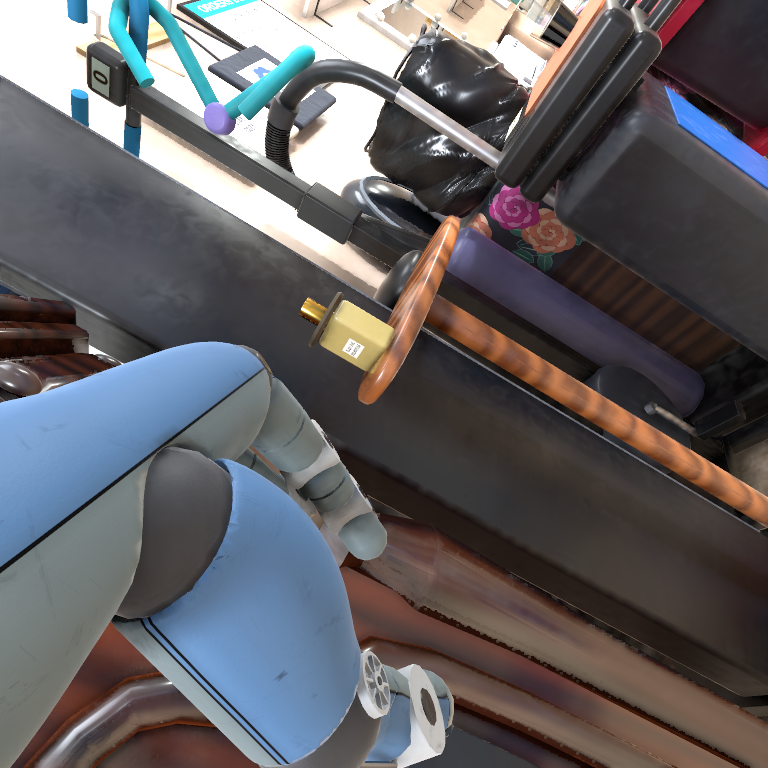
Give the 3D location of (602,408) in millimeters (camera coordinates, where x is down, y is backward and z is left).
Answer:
(33, -662, -295)

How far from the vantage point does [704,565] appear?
78.7cm

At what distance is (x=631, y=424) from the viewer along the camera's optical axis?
669 mm

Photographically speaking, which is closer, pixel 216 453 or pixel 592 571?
pixel 216 453

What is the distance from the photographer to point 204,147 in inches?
36.92

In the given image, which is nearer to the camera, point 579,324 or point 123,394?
point 123,394

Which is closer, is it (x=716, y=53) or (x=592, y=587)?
(x=592, y=587)

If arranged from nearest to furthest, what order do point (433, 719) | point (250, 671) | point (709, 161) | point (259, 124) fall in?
1. point (250, 671)
2. point (433, 719)
3. point (709, 161)
4. point (259, 124)

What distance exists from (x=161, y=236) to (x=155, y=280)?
0.069 metres

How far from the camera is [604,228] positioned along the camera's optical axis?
0.762 meters

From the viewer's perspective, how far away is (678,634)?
73.6 cm

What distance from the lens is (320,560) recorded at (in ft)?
0.411

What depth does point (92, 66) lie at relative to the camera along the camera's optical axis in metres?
0.888

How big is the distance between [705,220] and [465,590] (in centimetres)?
63.6

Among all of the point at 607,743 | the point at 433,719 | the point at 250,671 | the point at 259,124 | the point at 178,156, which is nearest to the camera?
the point at 250,671

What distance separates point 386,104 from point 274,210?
0.395 m

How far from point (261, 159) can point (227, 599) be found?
0.985 metres

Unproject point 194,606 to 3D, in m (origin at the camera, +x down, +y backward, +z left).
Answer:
(0.047, -0.104, 0.040)

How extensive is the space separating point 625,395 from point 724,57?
718mm

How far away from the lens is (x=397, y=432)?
0.687 metres

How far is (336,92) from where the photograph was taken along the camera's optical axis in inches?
72.26

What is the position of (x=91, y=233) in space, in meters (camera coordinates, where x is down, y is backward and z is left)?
(-0.195, -0.638, 0.380)

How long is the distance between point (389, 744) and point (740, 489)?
0.735 meters
